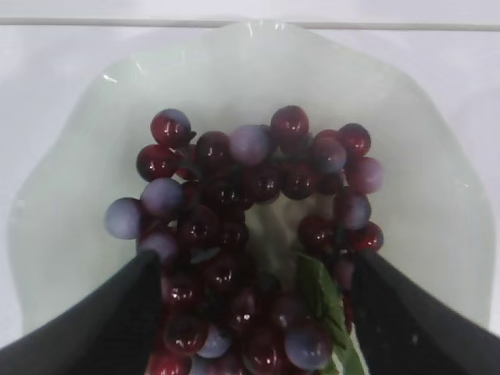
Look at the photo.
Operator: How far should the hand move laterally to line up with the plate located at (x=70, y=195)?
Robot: Left by 4.0 inches
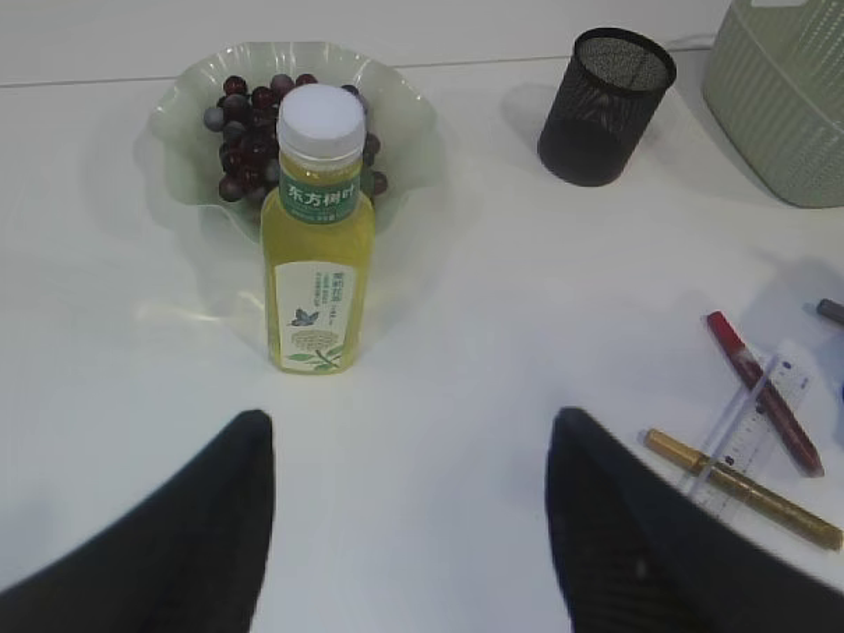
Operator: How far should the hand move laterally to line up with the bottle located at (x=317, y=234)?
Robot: Left by 1.8 inches
